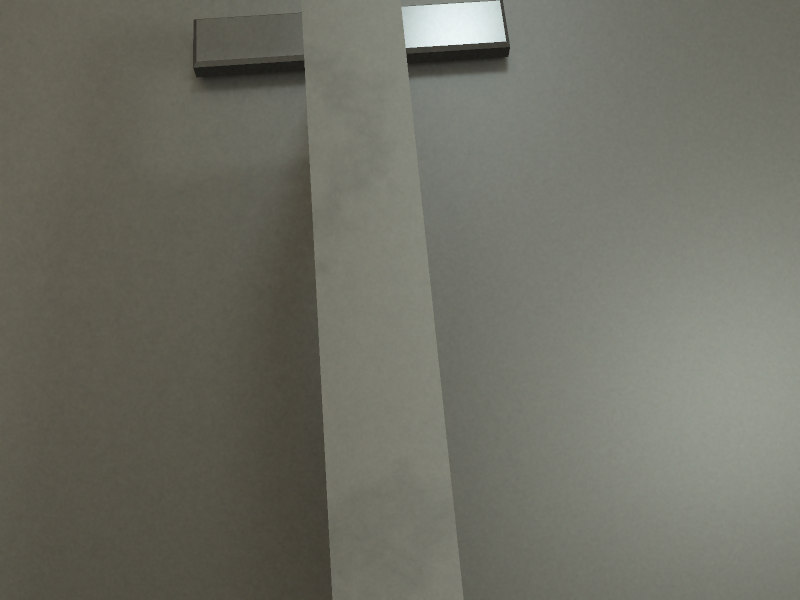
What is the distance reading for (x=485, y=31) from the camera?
0.446 metres

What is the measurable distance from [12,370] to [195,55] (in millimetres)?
176

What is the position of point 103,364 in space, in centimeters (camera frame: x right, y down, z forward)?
(-13.2, 2.9, 39.1)

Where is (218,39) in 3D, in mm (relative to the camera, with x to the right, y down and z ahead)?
(-92, -132, 444)

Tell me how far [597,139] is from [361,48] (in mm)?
223

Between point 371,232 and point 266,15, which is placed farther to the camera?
point 266,15

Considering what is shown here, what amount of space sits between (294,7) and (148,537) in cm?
27.8

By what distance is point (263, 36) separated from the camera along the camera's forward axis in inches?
17.49

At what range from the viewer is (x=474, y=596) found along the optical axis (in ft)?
1.166

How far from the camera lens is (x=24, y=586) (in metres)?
0.356

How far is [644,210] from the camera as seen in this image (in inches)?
16.61

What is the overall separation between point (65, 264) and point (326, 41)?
8.70 inches

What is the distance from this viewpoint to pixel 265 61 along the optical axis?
1.445 feet

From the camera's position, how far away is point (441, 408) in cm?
20.6

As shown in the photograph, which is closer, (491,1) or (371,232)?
(371,232)

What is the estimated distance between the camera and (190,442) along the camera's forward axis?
1.241ft

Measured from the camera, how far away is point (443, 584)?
7.50 inches

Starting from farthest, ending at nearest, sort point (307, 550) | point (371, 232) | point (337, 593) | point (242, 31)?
point (242, 31) → point (307, 550) → point (371, 232) → point (337, 593)

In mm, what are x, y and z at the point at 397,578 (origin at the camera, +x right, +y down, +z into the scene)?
(-1, 60, 190)

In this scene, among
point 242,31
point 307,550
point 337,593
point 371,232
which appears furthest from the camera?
point 242,31

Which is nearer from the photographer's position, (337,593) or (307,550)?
(337,593)

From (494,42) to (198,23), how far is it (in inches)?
5.94

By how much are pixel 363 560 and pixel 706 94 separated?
34.4 cm
